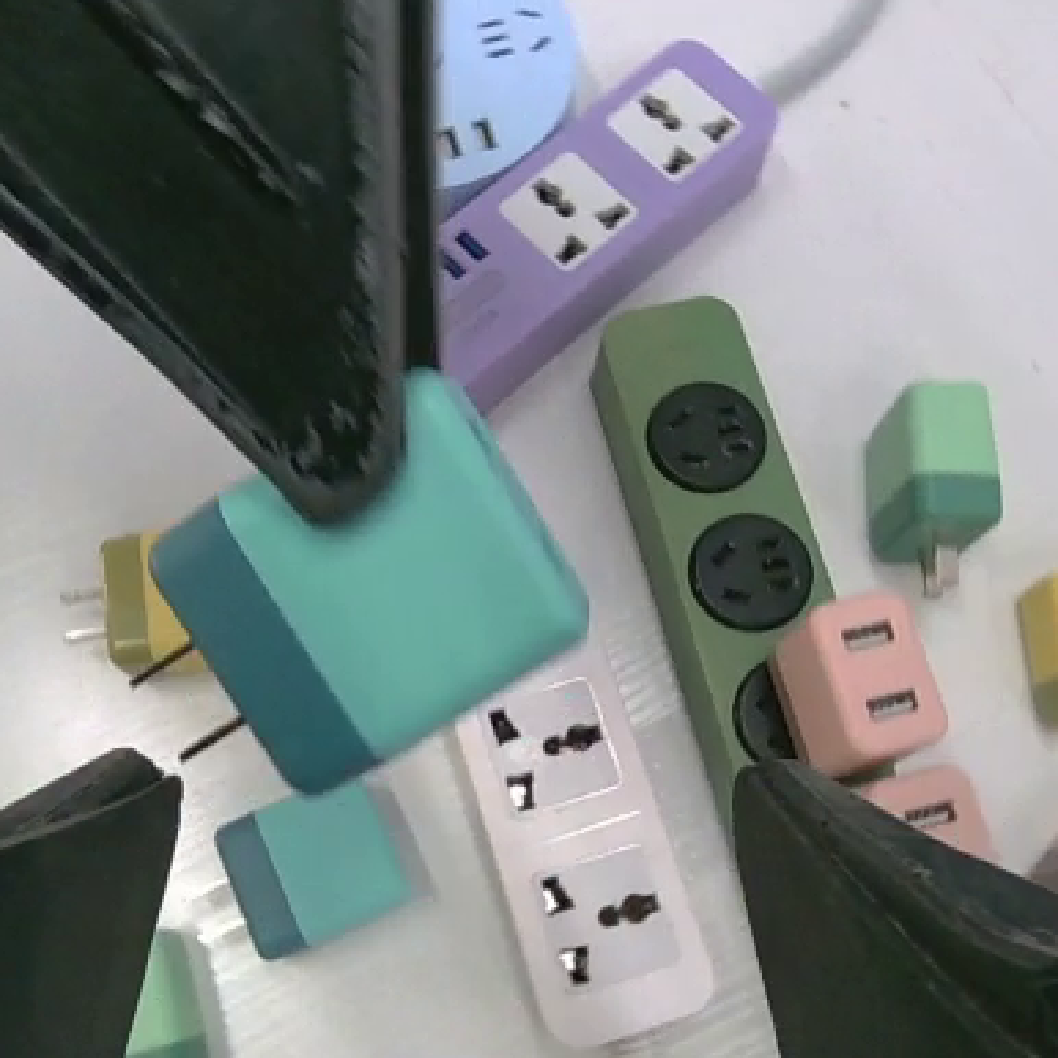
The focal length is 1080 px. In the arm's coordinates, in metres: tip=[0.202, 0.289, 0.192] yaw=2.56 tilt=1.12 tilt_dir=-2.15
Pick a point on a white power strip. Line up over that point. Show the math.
White power strip: at (596, 894)
Spot straight below the gripper: (463, 851)
Offset right in the picture ≈ 0.036 m
Offset up in the picture ≈ -0.013 m
Picture right, in the arm's axes = (cos(yaw), sin(yaw)) = (cos(2.56), sin(2.56)) = (-0.836, 0.549)
Picture up, in the arm's axes = (-sin(yaw), cos(yaw)) = (-0.549, -0.836)
Move = offset right · picture right + offset up · picture up = 0.036 · (-0.836, 0.549) + (-0.013) · (-0.549, -0.836) = (-0.023, 0.031) m
Target = tip + move = (0.202, 0.289) + (-0.023, 0.031) = (0.179, 0.320) m
Length of the move = √((-0.023)² + 0.031²) = 0.039 m
Lined up to begin with (within 0.02 m)? 0.039 ≥ 0.02, so no
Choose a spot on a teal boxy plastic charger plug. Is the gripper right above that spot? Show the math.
Teal boxy plastic charger plug: at (371, 629)
Spot straight below the gripper: (463, 851)
Offset right in the picture ≈ -0.009 m
Offset up in the picture ≈ 0.016 m
Picture right, in the arm's axes = (cos(yaw), sin(yaw)) = (cos(2.56), sin(2.56)) = (-0.836, 0.549)
Picture up, in the arm's axes = (-sin(yaw), cos(yaw)) = (-0.549, -0.836)
Move = offset right · picture right + offset up · picture up = -0.009 · (-0.836, 0.549) + 0.016 · (-0.549, -0.836) = (-0.001, -0.018) m
Target = tip + move = (0.202, 0.289) + (-0.001, -0.018) = (0.201, 0.271) m
Length of the move = √((-0.001)² + (-0.018)²) = 0.018 m
Lined up (within 0.02 m)? 0.018 < 0.02, so yes
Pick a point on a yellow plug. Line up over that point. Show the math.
Yellow plug: at (138, 634)
Spot straight below the gripper: (463, 851)
Offset right in the picture ≈ -0.096 m
Offset up in the picture ≈ 0.062 m
Picture right, in the arm's axes = (cos(yaw), sin(yaw)) = (cos(2.56), sin(2.56)) = (-0.836, 0.549)
Picture up, in the arm's axes = (-sin(yaw), cos(yaw)) = (-0.549, -0.836)
Move = offset right · picture right + offset up · picture up = -0.096 · (-0.836, 0.549) + 0.062 · (-0.549, -0.836) = (0.046, -0.105) m
Target = tip + move = (0.202, 0.289) + (0.046, -0.105) = (0.248, 0.184) m
Length of the move = √(0.046² + (-0.105)²) = 0.115 m
Lined up to begin with (within 0.02 m)? 0.115 ≥ 0.02, so no
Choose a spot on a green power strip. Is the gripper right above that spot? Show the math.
Green power strip: at (716, 511)
Spot straight below the gripper: (463, 851)
Offset right in the picture ≈ 0.076 m
Offset up in the picture ≈ 0.099 m
Picture right, in the arm's axes = (cos(yaw), sin(yaw)) = (cos(2.56), sin(2.56)) = (-0.836, 0.549)
Picture up, in the arm's axes = (-sin(yaw), cos(yaw)) = (-0.549, -0.836)
Move = offset right · picture right + offset up · picture up = 0.076 · (-0.836, 0.549) + 0.099 · (-0.549, -0.836) = (-0.118, -0.041) m
Target = tip + move = (0.202, 0.289) + (-0.118, -0.041) = (0.084, 0.248) m
Length of the move = √((-0.118)² + (-0.041)²) = 0.125 m
Lined up (within 0.02 m)? 0.125 ≥ 0.02, so no
